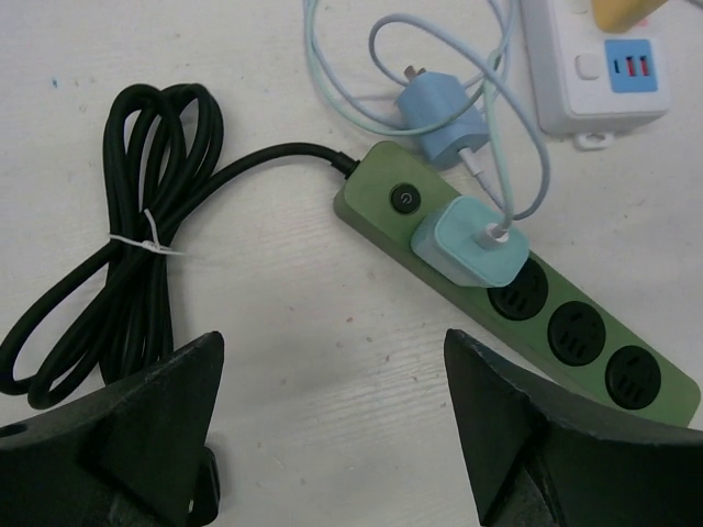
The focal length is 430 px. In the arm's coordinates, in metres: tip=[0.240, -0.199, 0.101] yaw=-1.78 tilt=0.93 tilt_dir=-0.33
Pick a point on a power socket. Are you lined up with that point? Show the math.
Power socket: at (572, 336)
Spot straight below the gripper: (316, 324)
Error right in the picture ≈ 0.139 m
Error up in the picture ≈ -0.006 m
Picture right, in the arm's axes = (cos(yaw), sin(yaw)) = (cos(-1.78), sin(-1.78)) = (-0.208, -0.978)
Picture up, in the arm's axes = (-sin(yaw), cos(yaw)) = (0.978, -0.208)
Move = error right × picture right + error up × picture up = 0.139 × (-0.208, -0.978) + (-0.006) × (0.978, -0.208) = (-0.035, -0.135) m
Goal = tip + move = (0.240, -0.199) + (-0.035, -0.135) = (0.205, -0.334) m
Length of the move = √((-0.035)² + (-0.135)²) = 0.139 m
Lined up (within 0.02 m)? 0.139 ≥ 0.02, so no
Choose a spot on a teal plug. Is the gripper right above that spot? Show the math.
Teal plug: at (471, 243)
Spot straight below the gripper: (316, 324)
Error right in the picture ≈ 0.061 m
Error up in the picture ≈ 0.037 m
Picture right, in the arm's axes = (cos(yaw), sin(yaw)) = (cos(-1.78), sin(-1.78)) = (-0.208, -0.978)
Picture up, in the arm's axes = (-sin(yaw), cos(yaw)) = (0.978, -0.208)
Move = error right × picture right + error up × picture up = 0.061 × (-0.208, -0.978) + 0.037 × (0.978, -0.208) = (0.023, -0.067) m
Goal = tip + move = (0.240, -0.199) + (0.023, -0.067) = (0.263, -0.266) m
Length of the move = √(0.023² + (-0.067)²) = 0.071 m
Lined up (within 0.02 m)? 0.071 ≥ 0.02, so no
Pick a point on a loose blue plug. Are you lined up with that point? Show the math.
Loose blue plug: at (442, 104)
Spot straight below the gripper: (316, 324)
Error right in the picture ≈ 0.062 m
Error up in the picture ≈ 0.116 m
Picture right, in the arm's axes = (cos(yaw), sin(yaw)) = (cos(-1.78), sin(-1.78)) = (-0.208, -0.978)
Picture up, in the arm's axes = (-sin(yaw), cos(yaw)) = (0.978, -0.208)
Move = error right × picture right + error up × picture up = 0.062 × (-0.208, -0.978) + 0.116 × (0.978, -0.208) = (0.101, -0.085) m
Goal = tip + move = (0.240, -0.199) + (0.101, -0.085) = (0.341, -0.284) m
Length of the move = √(0.101² + (-0.085)²) = 0.132 m
Lined up (within 0.02 m)? 0.132 ≥ 0.02, so no
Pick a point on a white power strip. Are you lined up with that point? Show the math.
White power strip: at (600, 66)
Spot straight below the gripper: (316, 324)
Error right in the picture ≈ 0.164 m
Error up in the picture ≈ 0.152 m
Picture right, in the arm's axes = (cos(yaw), sin(yaw)) = (cos(-1.78), sin(-1.78)) = (-0.208, -0.978)
Picture up, in the arm's axes = (-sin(yaw), cos(yaw)) = (0.978, -0.208)
Move = error right × picture right + error up × picture up = 0.164 × (-0.208, -0.978) + 0.152 × (0.978, -0.208) = (0.115, -0.192) m
Goal = tip + move = (0.240, -0.199) + (0.115, -0.192) = (0.355, -0.391) m
Length of the move = √(0.115² + (-0.192)²) = 0.224 m
Lined up (within 0.02 m)? 0.224 ≥ 0.02, so no
